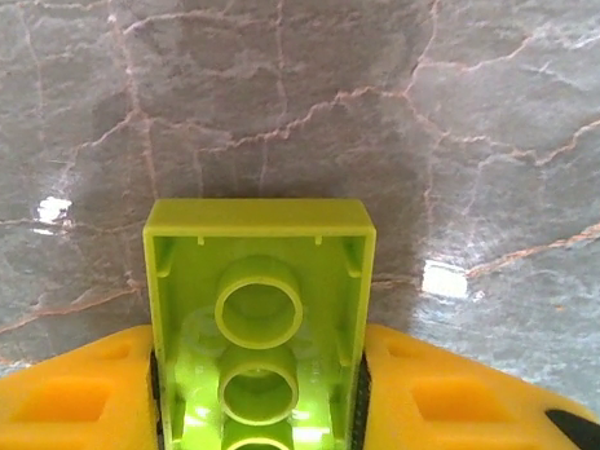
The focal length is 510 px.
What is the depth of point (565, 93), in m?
0.077
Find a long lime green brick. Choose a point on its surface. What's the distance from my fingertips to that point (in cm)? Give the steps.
Where the fingertips would meet: pixel (257, 352), depth ≈ 9.4 cm
Long lime green brick: pixel (259, 282), depth ≈ 7.5 cm
Ahead = object depth - fingertip depth = 7.5 - 9.4 = -1.9 cm
Right of the fingertips ≈ 0.0 cm
Down from the fingertips ≈ -1.7 cm
Total distance = sqrt(ahead^2 + right^2 + down^2) = sqrt((-1.9)^2 + 0.0^2 + (-1.7)^2) = 2.5 cm
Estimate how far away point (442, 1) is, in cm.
7.2
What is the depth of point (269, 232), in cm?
7.3
